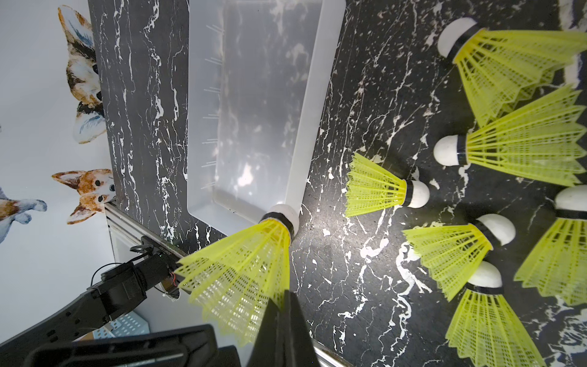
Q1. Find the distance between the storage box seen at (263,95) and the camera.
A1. About 28.3 cm from the camera.

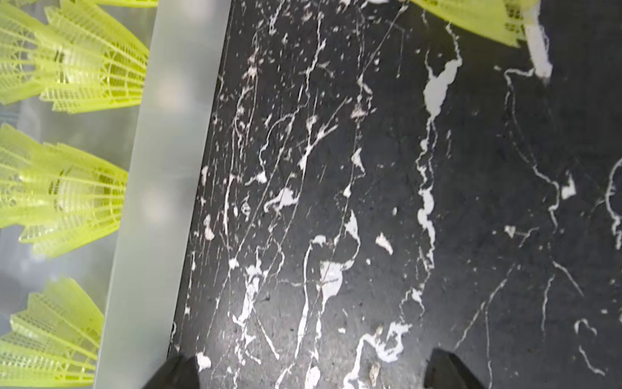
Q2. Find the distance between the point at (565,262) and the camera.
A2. About 17.7 cm from the camera.

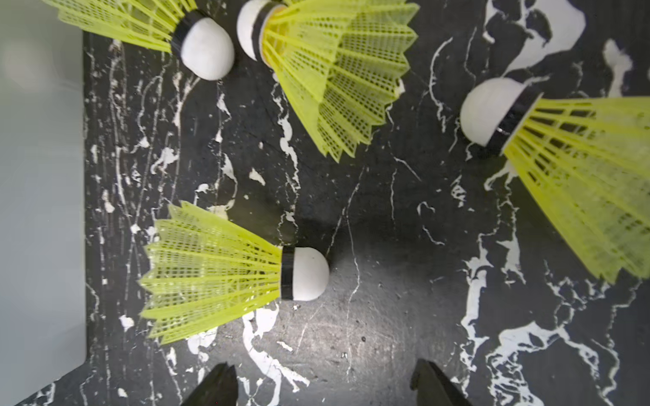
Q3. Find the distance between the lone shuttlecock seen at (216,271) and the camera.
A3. About 13.3 cm from the camera.

